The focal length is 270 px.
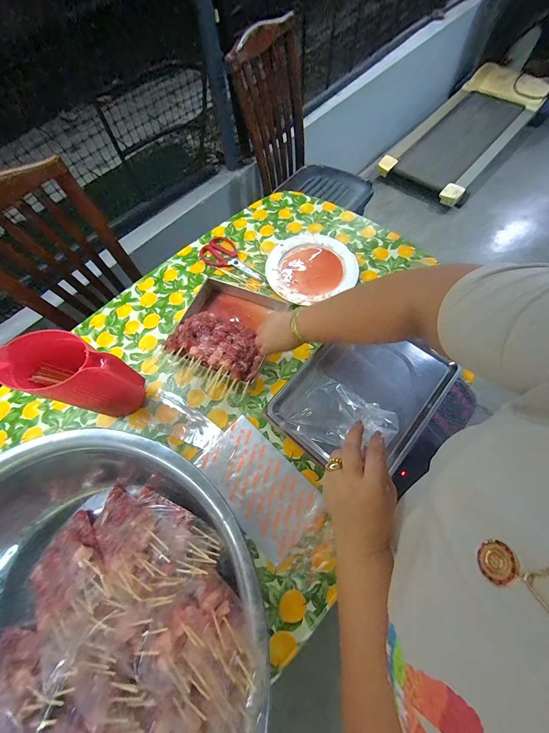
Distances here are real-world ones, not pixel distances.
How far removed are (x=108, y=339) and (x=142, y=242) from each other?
2.283ft

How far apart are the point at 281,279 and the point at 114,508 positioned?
0.64 metres

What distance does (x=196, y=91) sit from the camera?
3.358 feet

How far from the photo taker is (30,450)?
0.46 metres

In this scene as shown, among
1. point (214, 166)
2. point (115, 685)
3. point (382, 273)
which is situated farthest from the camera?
point (214, 166)

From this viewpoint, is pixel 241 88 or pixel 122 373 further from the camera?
pixel 241 88

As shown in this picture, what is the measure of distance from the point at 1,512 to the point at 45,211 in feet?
2.76

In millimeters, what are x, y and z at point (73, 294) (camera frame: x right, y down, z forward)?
(-723, -259, 957)

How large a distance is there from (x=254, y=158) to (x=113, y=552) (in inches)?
60.19

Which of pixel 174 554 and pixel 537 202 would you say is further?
pixel 537 202

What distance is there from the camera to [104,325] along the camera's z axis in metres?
0.72

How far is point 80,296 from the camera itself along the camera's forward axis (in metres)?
0.97

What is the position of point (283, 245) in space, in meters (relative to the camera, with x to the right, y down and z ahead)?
(0.027, -0.353, 0.774)

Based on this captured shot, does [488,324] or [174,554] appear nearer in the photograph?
[488,324]

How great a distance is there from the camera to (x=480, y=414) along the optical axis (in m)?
0.52

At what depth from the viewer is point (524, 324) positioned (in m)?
0.22

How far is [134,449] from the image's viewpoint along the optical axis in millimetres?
458

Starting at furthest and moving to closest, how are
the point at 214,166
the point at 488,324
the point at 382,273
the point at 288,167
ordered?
the point at 288,167 → the point at 214,166 → the point at 382,273 → the point at 488,324

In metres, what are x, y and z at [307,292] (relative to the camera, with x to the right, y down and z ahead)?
(0.089, -0.198, 0.718)

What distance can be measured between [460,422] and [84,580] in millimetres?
713

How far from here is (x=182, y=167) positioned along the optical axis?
3.938 feet

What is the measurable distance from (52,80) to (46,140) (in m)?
0.16

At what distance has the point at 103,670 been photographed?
1.289ft
